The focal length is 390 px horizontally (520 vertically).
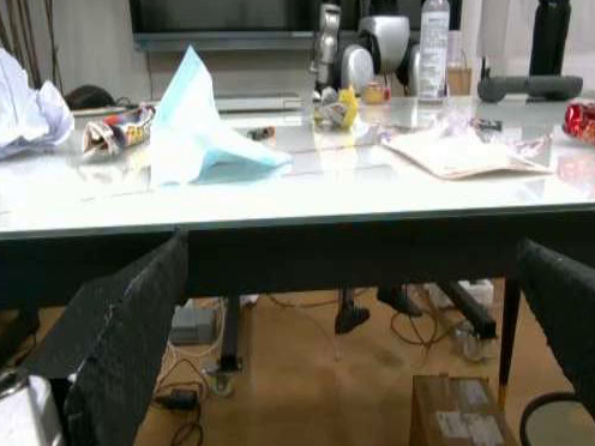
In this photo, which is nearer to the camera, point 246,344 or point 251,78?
point 246,344

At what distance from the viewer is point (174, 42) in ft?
7.644

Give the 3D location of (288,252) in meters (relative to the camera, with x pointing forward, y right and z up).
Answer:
(0.264, -0.006, -0.015)

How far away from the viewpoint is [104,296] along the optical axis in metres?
0.088

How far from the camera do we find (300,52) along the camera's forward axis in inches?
98.93

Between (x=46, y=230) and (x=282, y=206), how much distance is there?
0.493 feet

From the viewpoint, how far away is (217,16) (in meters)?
2.327

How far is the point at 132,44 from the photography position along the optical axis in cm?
245.5

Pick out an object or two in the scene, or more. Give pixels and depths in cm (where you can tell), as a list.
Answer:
- clear plastic pack [457, 151]
- face mask [206, 133]: 32.6 cm

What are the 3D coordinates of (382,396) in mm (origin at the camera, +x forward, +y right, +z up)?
(1339, 299, -458)

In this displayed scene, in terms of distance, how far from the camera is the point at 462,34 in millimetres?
2393

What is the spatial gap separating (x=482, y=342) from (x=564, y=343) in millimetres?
1502

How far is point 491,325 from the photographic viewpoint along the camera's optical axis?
1.392m

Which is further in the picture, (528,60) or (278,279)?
(528,60)

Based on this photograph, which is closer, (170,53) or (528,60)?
(528,60)

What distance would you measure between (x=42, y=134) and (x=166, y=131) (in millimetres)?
183

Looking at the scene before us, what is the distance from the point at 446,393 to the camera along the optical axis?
100.8cm

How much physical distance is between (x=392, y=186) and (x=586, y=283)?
218 mm
